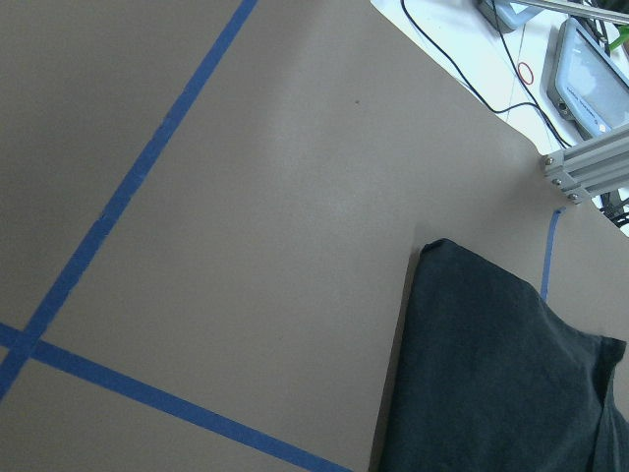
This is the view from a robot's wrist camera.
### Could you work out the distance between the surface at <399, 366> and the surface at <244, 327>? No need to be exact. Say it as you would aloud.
thirteen centimetres

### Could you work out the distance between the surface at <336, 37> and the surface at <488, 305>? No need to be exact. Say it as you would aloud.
twenty-eight centimetres

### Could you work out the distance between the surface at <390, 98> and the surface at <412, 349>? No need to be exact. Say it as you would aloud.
twenty-three centimetres

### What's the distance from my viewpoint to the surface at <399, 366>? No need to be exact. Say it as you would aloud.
thirty-six centimetres

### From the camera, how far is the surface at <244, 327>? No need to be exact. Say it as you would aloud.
thirty centimetres

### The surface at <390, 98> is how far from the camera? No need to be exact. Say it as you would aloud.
forty-three centimetres

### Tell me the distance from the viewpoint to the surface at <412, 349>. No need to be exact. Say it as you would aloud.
thirty-seven centimetres

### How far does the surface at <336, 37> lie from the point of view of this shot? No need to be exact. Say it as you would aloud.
forty-two centimetres

